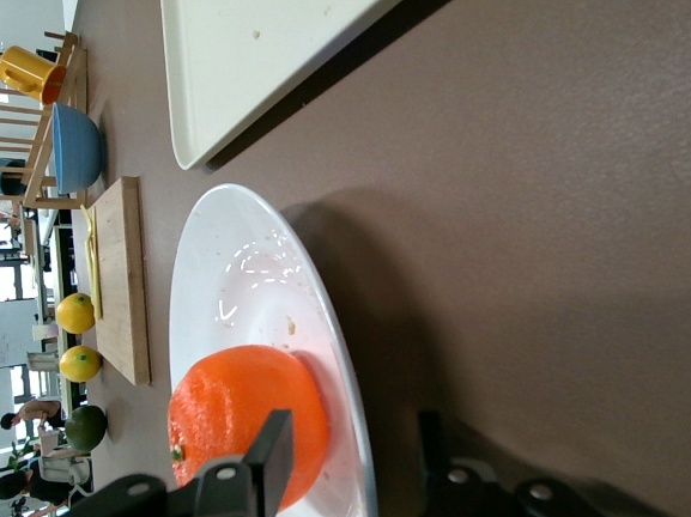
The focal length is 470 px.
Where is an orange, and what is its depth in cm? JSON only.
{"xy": [232, 411], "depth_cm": 17.4}
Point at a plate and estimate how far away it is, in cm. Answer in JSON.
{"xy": [240, 278], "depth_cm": 25.2}
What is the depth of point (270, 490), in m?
0.135
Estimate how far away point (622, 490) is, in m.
0.111
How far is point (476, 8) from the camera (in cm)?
13.8
